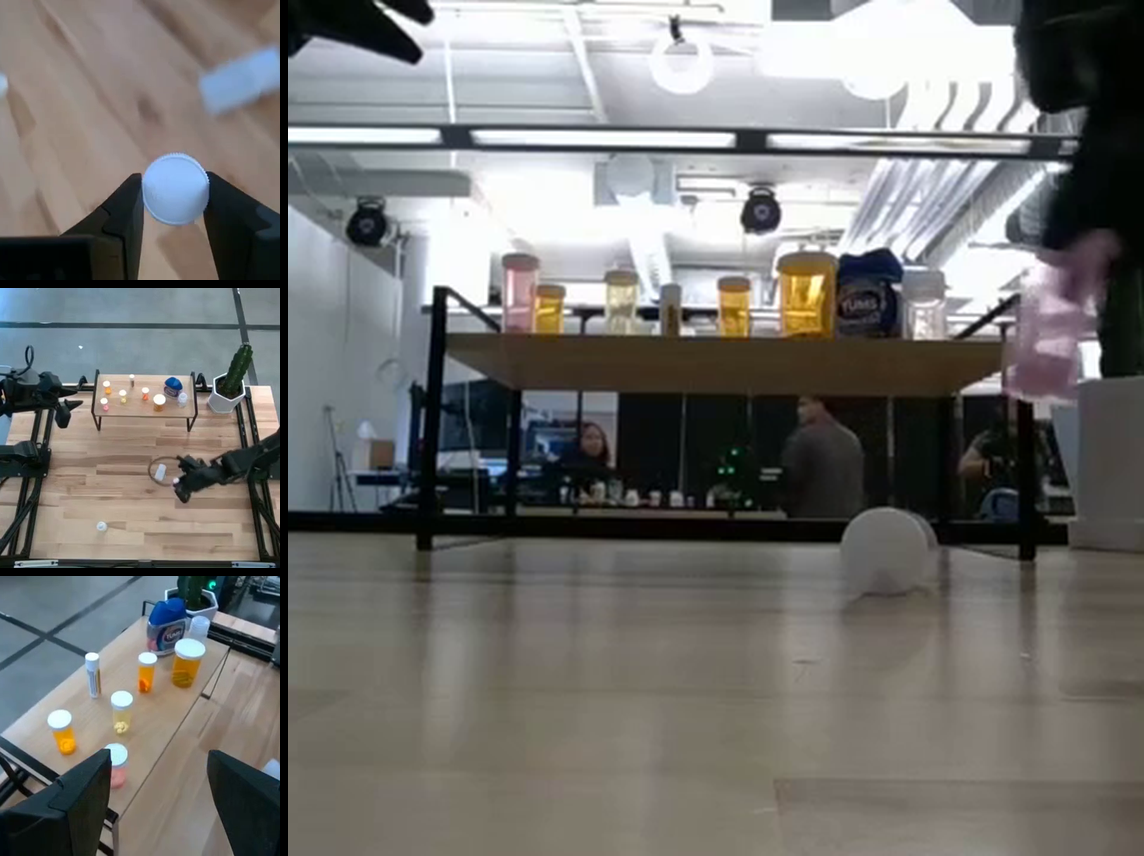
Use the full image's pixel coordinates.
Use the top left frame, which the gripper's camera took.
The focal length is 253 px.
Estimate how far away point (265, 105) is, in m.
0.206
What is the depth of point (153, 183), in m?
0.094
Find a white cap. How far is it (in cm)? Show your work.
Pixel: (176, 188)
Edges: (175, 153), (175, 225)
Size in pixels = 225 - 153 = 72 px
Actual size ≈ 2.7 cm
Depth = focal length * actual size / size in pixels = 253 * 2.7 / 72 = 9.5 cm
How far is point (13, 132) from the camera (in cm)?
31.6
